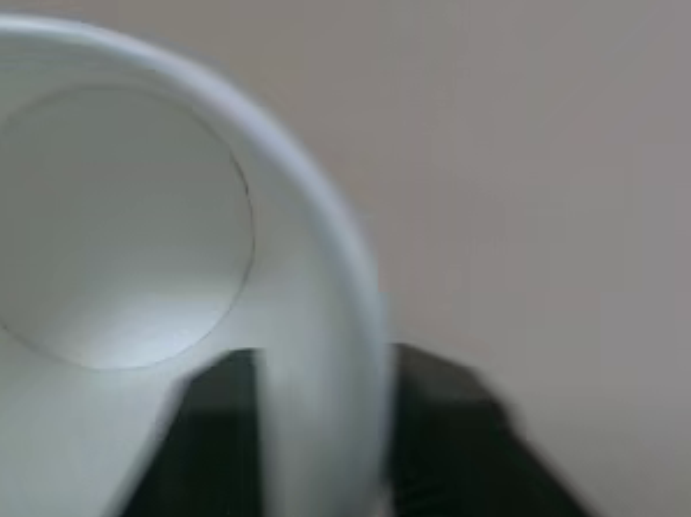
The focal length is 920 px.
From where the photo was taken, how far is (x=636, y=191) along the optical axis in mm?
185

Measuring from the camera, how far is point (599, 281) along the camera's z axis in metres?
0.181

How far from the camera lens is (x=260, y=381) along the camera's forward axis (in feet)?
0.268

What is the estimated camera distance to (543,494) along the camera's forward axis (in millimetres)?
74

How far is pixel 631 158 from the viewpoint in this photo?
18.5 centimetres

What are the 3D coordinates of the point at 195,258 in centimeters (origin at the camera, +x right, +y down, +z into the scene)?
(-2.6, 0.0, 15.4)

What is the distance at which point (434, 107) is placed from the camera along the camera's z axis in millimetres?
174

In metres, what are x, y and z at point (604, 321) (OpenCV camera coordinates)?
(0.049, 0.012, 0.182)

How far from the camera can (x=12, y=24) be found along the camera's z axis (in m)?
0.074

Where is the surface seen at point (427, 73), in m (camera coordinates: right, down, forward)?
(0.015, -0.034, 0.173)

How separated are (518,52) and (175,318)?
8.2 cm

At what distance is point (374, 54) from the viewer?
170 millimetres

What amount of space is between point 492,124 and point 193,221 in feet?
0.200

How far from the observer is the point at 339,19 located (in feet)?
0.547

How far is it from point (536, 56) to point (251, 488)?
128mm
